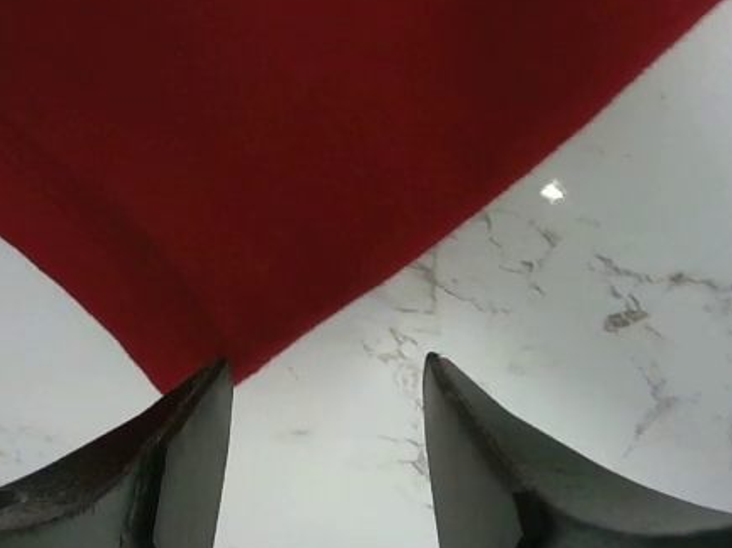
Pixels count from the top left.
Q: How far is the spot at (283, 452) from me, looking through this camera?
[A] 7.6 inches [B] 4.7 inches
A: [A] 7.6 inches
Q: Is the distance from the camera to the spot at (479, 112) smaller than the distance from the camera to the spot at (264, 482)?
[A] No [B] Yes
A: [B] Yes
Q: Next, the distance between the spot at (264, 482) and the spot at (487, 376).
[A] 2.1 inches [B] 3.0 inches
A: [B] 3.0 inches
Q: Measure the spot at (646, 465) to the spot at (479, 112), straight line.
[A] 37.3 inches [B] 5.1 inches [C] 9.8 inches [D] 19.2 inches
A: [B] 5.1 inches
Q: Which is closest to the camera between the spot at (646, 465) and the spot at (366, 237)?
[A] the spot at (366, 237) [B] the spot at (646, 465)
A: [A] the spot at (366, 237)
